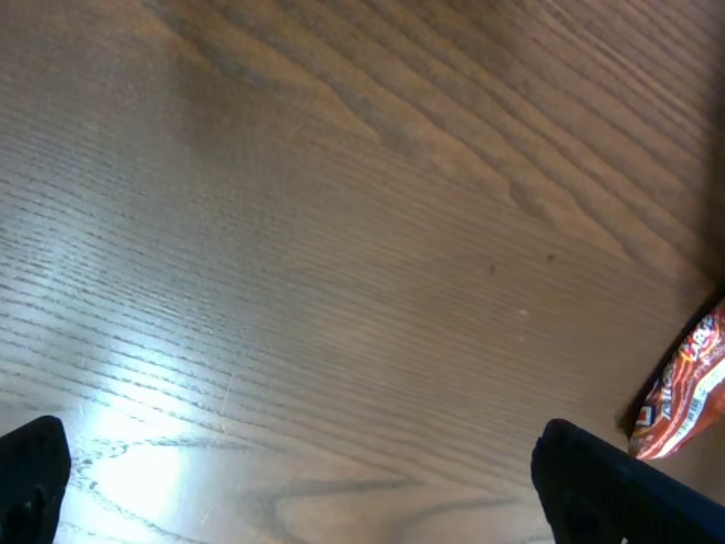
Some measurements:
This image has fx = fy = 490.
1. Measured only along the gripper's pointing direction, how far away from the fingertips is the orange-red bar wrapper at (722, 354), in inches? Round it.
approximately 7 inches
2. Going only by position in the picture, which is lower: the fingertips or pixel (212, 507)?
pixel (212, 507)
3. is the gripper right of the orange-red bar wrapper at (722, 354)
no
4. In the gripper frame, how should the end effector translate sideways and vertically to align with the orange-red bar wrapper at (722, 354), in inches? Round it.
11 inches to the right, 4 inches down
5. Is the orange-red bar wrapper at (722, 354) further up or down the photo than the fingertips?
up
